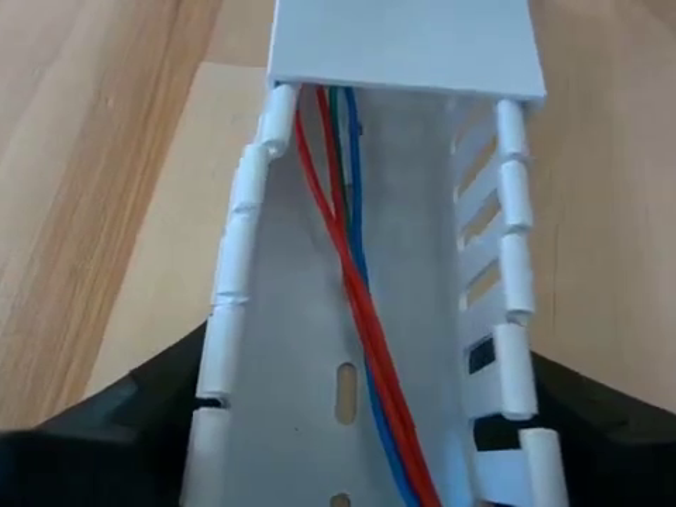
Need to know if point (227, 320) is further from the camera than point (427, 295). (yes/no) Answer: No
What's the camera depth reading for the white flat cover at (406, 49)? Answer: 0.094m
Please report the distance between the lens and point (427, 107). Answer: 0.144m
